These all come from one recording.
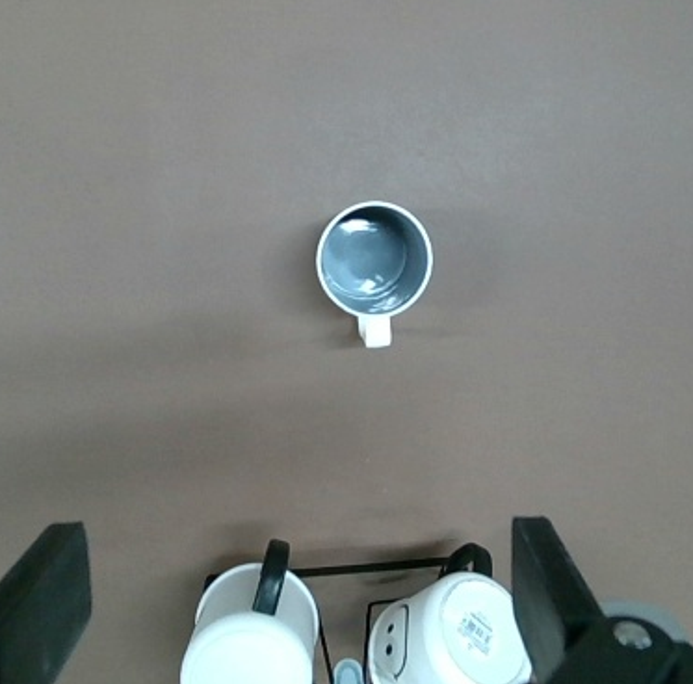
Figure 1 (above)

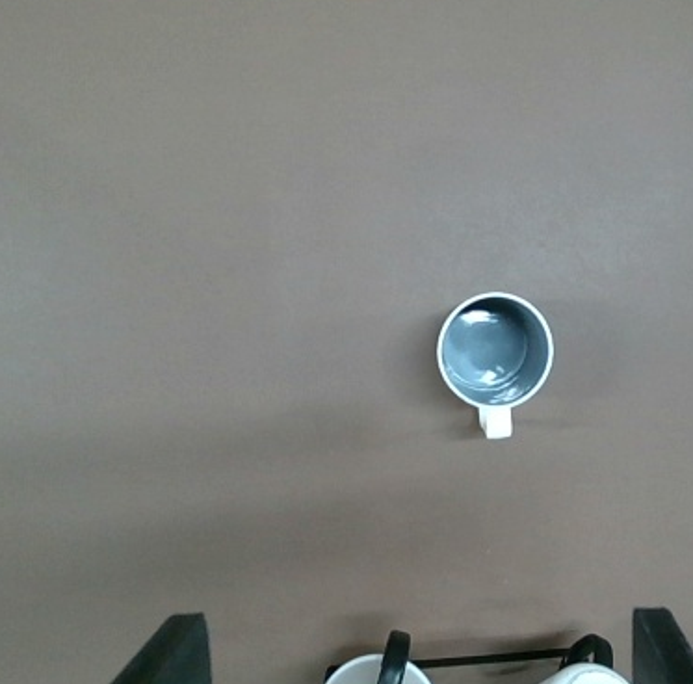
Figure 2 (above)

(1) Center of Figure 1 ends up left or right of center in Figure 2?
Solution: Right
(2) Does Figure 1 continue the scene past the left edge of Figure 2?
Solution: No
